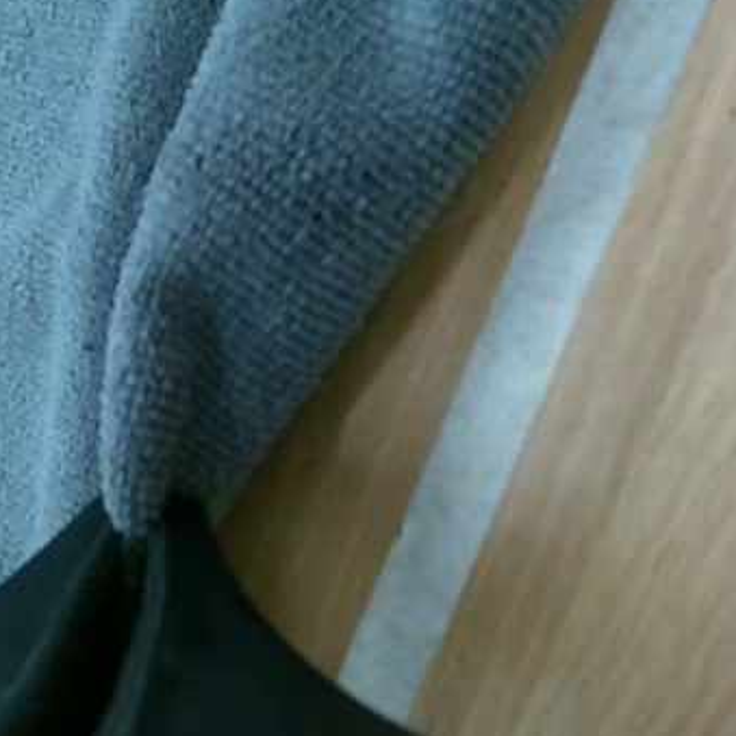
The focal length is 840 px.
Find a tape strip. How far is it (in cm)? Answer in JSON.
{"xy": [561, 276], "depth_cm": 11.5}
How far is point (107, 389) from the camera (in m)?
0.116
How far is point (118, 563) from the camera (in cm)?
10.0
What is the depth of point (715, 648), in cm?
9.9
